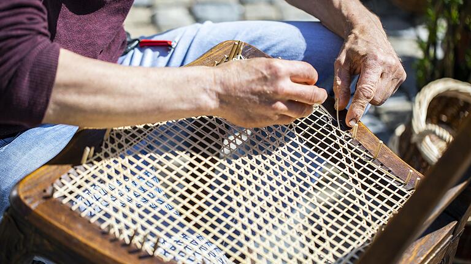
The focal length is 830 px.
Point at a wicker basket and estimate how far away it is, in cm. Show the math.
Pixel: (433, 121)
Edge pixels: (410, 164), (458, 81)
Apparent size = sqrt((458 - 410)^2 + (164 - 81)^2) = 96 px
Real size: about 22.3 cm
Distance from the camera = focal length * real size / apparent size = 830 * 22.3 / 96 = 192.8 cm
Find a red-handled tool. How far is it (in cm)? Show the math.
Pixel: (156, 43)
Edge pixels: (139, 42), (174, 43)
Apparent size = sqrt((174 - 139)^2 + (43 - 42)^2) = 35 px
Real size: about 6.6 cm
Distance from the camera = focal length * real size / apparent size = 830 * 6.6 / 35 = 156.5 cm
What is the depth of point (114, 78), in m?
1.172
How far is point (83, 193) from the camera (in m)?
1.174
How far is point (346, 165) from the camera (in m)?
1.294
